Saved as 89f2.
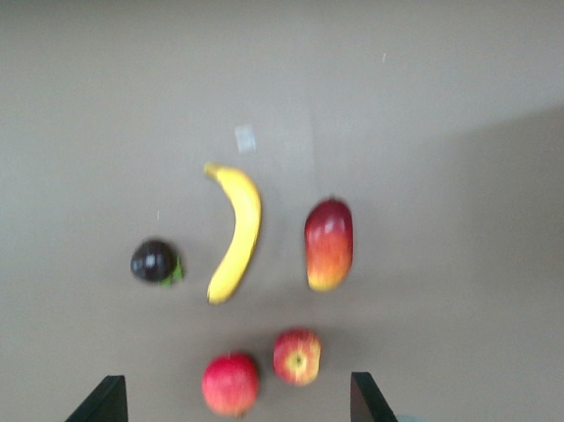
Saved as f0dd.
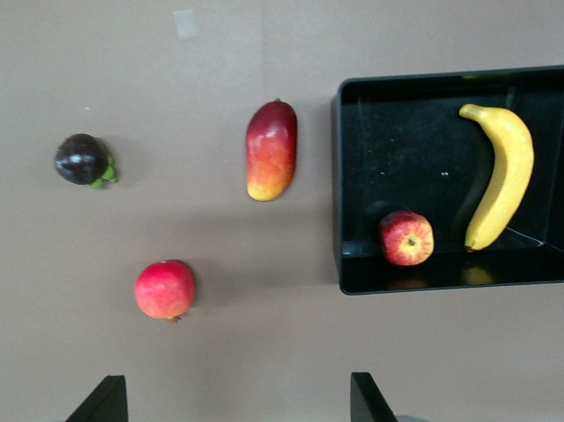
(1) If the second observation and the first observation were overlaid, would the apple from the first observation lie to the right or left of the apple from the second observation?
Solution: left
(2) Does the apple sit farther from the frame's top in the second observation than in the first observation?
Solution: no
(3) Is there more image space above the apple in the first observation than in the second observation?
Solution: yes
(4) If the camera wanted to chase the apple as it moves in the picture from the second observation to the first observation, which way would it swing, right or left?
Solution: left
